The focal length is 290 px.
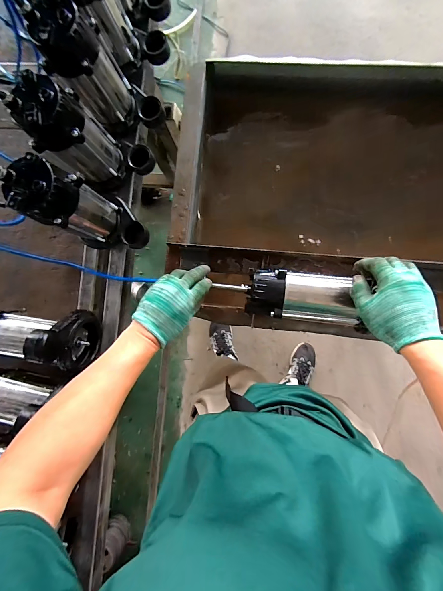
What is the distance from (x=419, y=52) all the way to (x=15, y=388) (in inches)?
84.32

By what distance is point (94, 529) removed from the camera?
24.25 inches

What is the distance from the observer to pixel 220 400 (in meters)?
0.56

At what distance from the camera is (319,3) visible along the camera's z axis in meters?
1.39

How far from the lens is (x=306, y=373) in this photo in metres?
1.28

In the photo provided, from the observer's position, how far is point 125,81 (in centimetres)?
58.2

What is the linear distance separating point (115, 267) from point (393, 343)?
1.761 feet

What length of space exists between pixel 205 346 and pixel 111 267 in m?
0.83

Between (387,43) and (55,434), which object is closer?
(55,434)

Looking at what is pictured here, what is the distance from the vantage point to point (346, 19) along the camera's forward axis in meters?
1.39

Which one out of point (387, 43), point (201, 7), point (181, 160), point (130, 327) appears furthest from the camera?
point (387, 43)

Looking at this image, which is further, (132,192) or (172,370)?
(172,370)

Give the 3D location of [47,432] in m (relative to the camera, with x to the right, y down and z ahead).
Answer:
(-0.197, 0.153, 0.331)

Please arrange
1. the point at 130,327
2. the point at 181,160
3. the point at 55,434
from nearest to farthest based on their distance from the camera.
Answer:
1. the point at 55,434
2. the point at 130,327
3. the point at 181,160

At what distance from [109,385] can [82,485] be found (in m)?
0.38

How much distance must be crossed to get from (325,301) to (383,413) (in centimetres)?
102.4

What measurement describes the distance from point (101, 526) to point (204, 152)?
0.88m

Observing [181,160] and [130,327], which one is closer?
[130,327]

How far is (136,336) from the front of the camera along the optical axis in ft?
1.54

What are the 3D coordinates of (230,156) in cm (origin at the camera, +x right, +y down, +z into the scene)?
(2.2, -34.8, 71.2)

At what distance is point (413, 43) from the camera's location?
4.604ft

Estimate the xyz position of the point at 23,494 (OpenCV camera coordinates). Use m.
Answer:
(-0.198, 0.198, 0.296)

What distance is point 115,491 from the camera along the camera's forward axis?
4.489 feet
